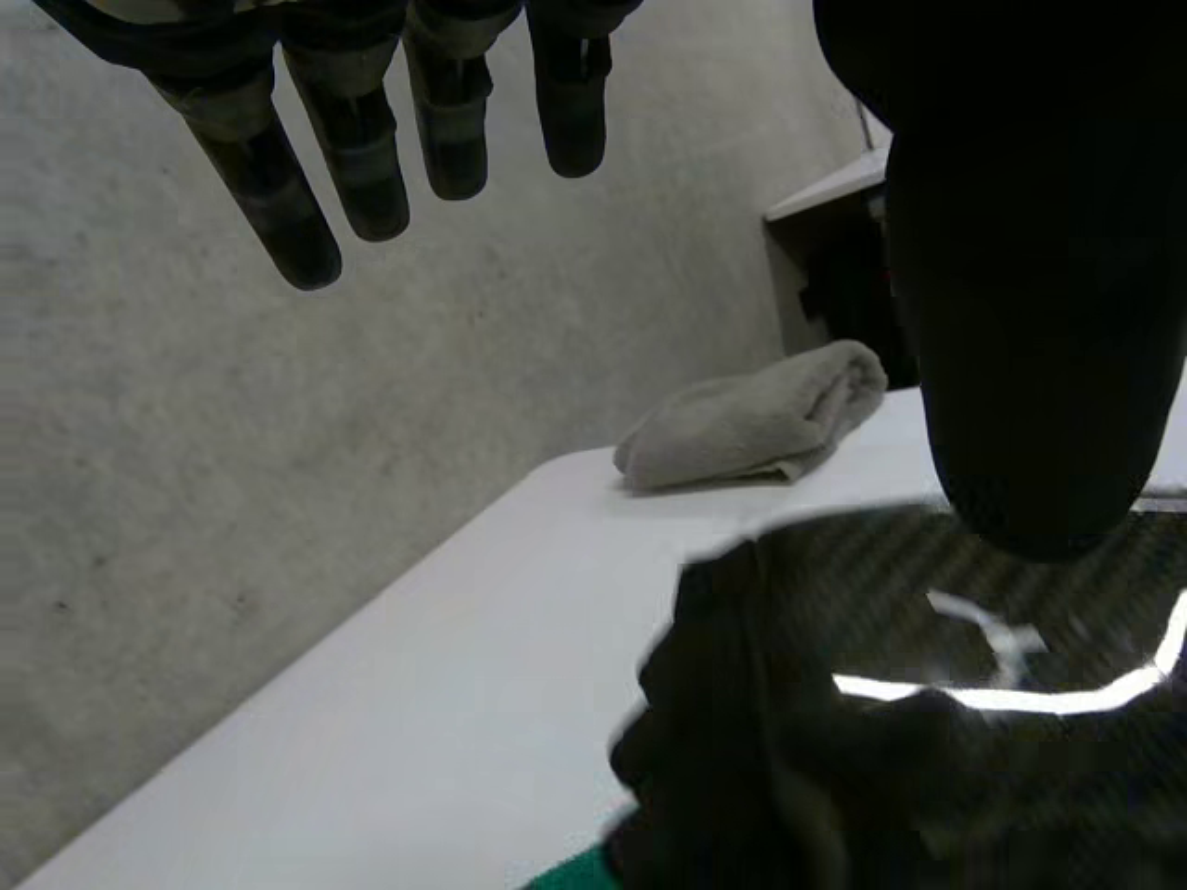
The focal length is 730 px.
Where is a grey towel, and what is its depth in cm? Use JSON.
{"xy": [752, 419], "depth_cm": 60.1}
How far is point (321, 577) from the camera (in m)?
0.71
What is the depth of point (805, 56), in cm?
208.1
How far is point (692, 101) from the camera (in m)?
1.47
